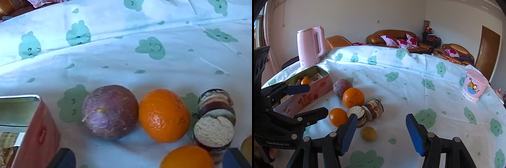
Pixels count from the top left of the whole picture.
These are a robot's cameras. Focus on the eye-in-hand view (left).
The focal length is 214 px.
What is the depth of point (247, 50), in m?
0.311
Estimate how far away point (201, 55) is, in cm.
29.9
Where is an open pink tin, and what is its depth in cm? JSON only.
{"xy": [38, 130], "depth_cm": 15.4}
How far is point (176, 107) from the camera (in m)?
0.169
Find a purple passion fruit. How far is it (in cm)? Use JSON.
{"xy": [109, 112], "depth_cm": 16.5}
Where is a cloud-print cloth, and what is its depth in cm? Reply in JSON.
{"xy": [154, 50], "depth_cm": 32.2}
